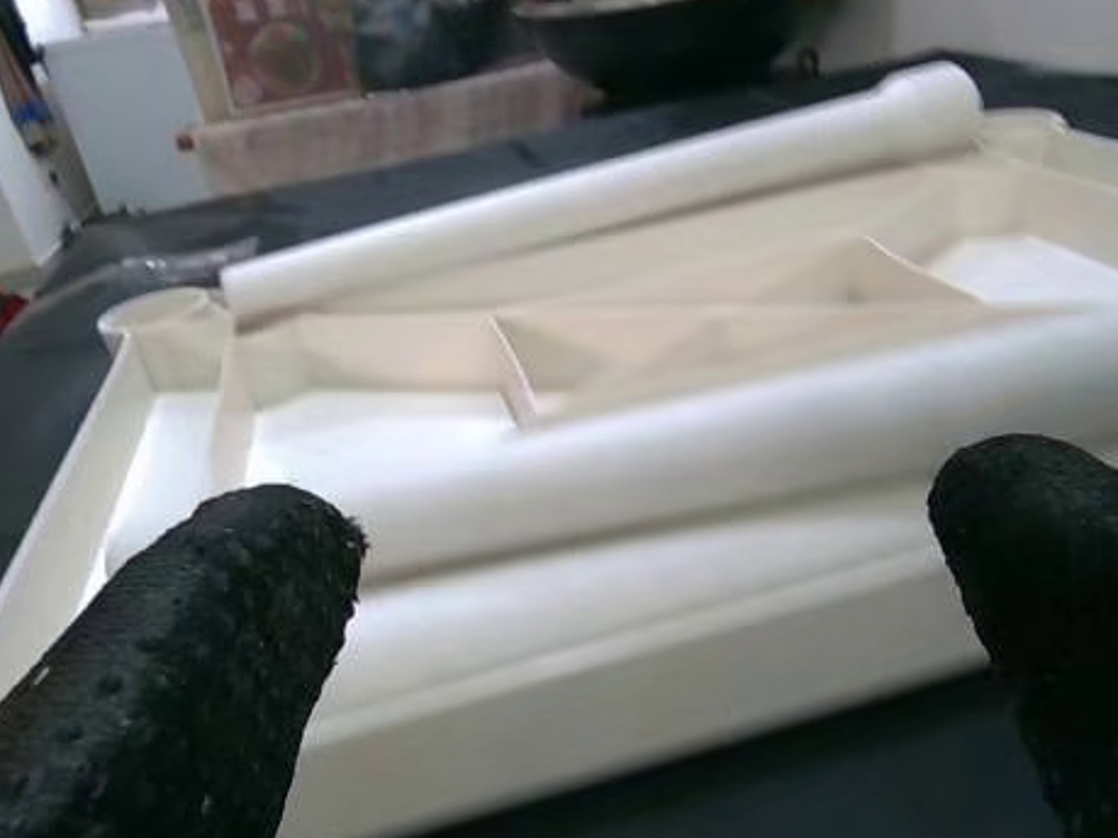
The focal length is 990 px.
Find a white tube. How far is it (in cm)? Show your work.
Location: (924, 113)
Opposite edges: (223, 287), (976, 98)
Apparent size = √((976 - 223)² + (287 - 98)²) = 776 px
Real size ≈ 39.2 cm
Depth = focal length × real size / apparent size = 990 × 39.2 / 776 = 50.0 cm
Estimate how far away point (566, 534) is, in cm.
23.8
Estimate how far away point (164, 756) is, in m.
0.064
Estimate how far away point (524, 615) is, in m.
0.226
